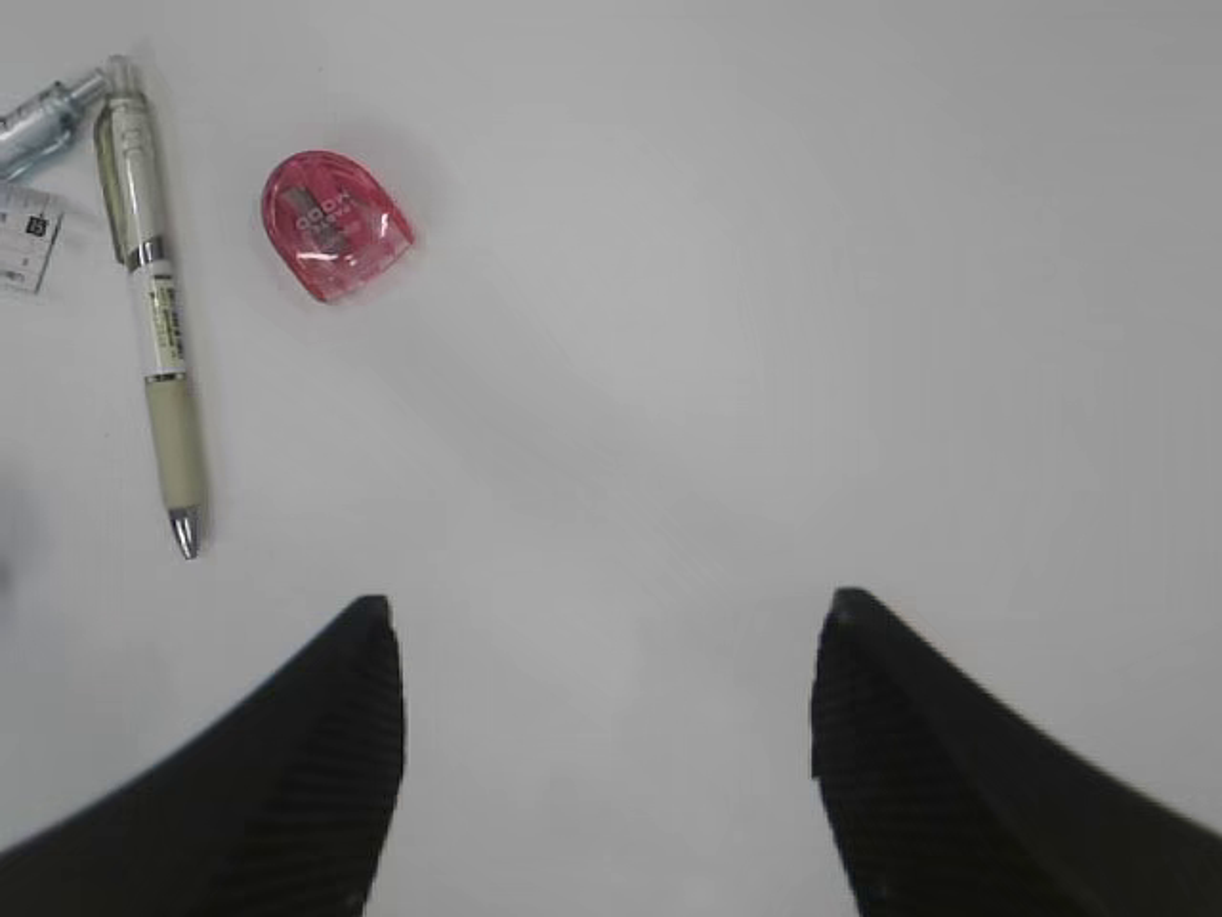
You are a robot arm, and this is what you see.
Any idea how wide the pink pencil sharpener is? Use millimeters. ~36 millimeters
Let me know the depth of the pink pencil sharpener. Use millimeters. ~283 millimeters
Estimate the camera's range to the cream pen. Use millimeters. ~277 millimeters
